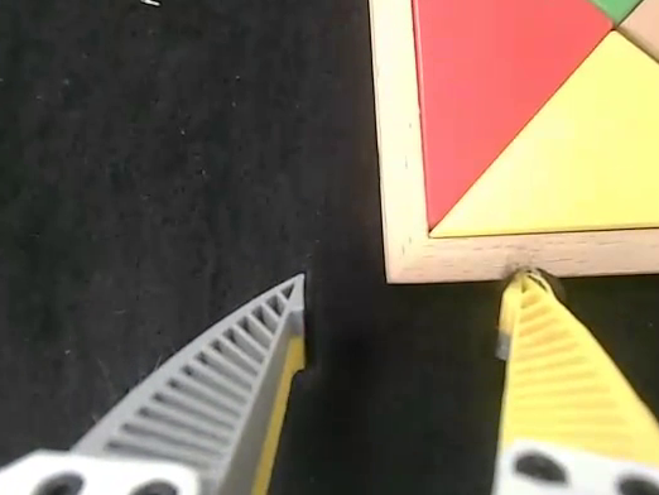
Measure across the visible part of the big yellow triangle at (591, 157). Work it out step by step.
Actual size ≈ 4.1 cm
Endpoints: (587, 58), (595, 229)
Size in pixels = √((595 − 587)² + (229 − 58)²) = 171 px
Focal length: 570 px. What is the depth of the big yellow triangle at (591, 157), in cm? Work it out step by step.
Distance = focal length × actual size / size in pixels = 570 × 4.1 / 171 = 13.7 cm
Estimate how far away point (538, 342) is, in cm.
10.2
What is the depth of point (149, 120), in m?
0.14
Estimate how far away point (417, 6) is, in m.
0.14
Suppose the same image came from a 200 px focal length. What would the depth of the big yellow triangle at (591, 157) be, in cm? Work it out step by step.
Distance = focal length × actual size / size in pixels = 200 × 4.1 / 171 = 4.8 cm
